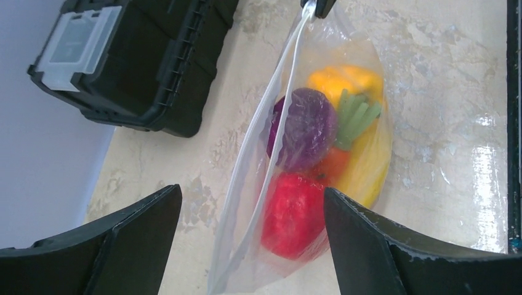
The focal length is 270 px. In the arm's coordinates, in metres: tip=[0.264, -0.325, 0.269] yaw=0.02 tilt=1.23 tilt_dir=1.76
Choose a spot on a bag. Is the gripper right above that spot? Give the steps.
Bag: pixel (316, 147)
Spot straight below the gripper: (292, 208)
Gap right in the image: about 0.022 m
Gap up in the image: about 0.050 m
Image right, in the arm's axes = (cos(yaw), sin(yaw)) = (cos(0.02), sin(0.02)) = (1.000, 0.020)
Image up, in the arm's axes = (-sin(yaw), cos(yaw)) = (-0.020, 1.000)
Move = gap right * image right + gap up * image up = 0.022 * (1.000, 0.020) + 0.050 * (-0.020, 1.000) = (0.021, 0.050) m
New position = tip + move = (0.264, -0.325) + (0.021, 0.050) = (0.285, -0.275) m
Length of the move = sqrt(0.021^2 + 0.050^2) = 0.054 m
Lined up (within 0.02 m)? 0.054 >= 0.02, so no
